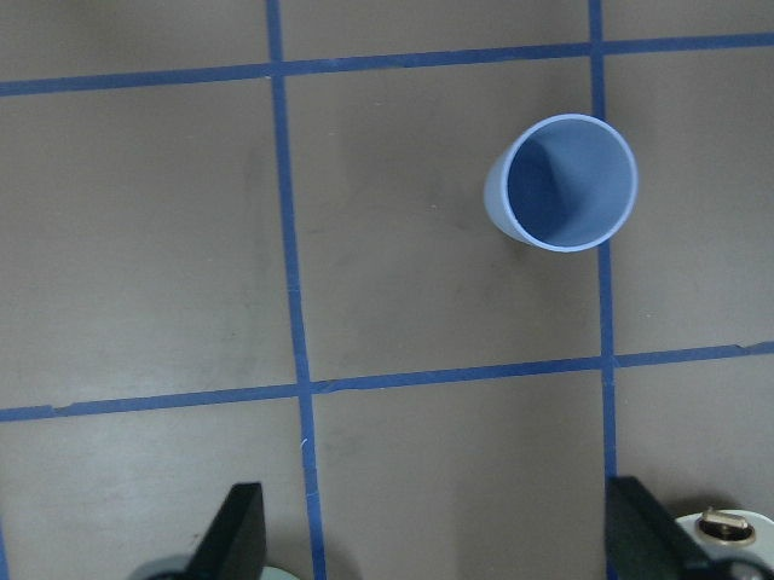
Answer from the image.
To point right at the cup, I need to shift 11 centimeters to the right and 11 centimeters up.
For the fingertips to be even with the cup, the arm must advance 26 centimeters.
